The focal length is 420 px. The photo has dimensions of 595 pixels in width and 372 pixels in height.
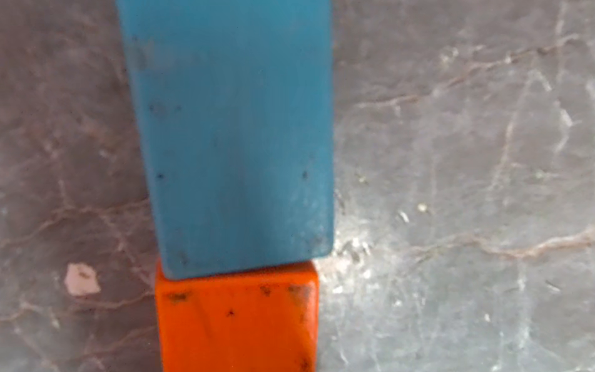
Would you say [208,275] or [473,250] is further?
[473,250]

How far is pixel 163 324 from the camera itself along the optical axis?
0.071m

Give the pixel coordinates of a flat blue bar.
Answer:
(228, 53)

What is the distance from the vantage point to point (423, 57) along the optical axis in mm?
81

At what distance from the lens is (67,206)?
75 millimetres

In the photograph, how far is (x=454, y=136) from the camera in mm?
88

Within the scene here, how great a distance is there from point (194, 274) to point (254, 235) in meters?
0.012

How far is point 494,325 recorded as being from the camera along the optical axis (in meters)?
0.107

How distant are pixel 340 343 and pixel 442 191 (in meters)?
0.039

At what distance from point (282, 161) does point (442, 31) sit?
0.039m

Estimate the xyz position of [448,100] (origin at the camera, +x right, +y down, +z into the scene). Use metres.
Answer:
(0.028, -0.015, 0.085)

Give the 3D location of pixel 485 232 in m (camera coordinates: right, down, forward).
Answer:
(0.040, 0.010, 0.097)

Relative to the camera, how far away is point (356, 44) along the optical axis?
78mm

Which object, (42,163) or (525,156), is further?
(525,156)

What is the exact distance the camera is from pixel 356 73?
0.261 feet

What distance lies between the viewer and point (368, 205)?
3.50 inches

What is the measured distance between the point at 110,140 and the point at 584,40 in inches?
3.55

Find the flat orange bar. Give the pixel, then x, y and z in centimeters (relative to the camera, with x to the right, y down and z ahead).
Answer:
(238, 359), at (-1.1, 3.0, 7.6)
